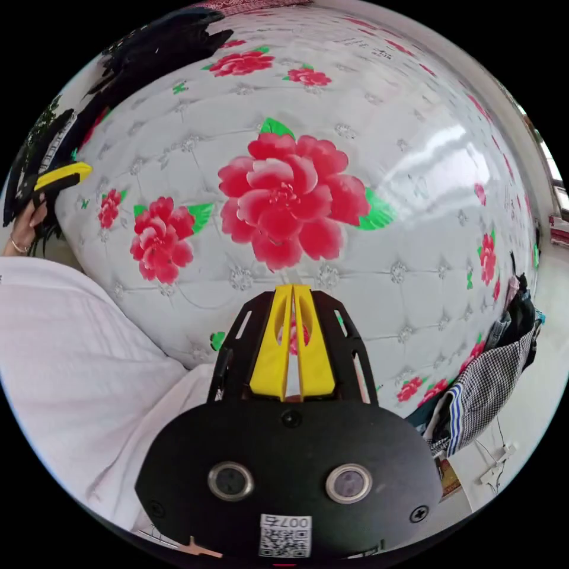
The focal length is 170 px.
The distance from the camera to point (x=169, y=249) comes out to 18 centimetres.
The straight-line distance between point (x=407, y=386) and point (x=167, y=268) is 40 centimetres.
The camera sees point (x=407, y=386) at a depth of 21 centimetres.
The actual distance between point (x=169, y=249) and point (x=155, y=263) is close to 3 centimetres.
The camera sees point (x=170, y=248) at a depth of 18 centimetres.
In camera coordinates, point (x=155, y=263) has a depth of 18 centimetres.
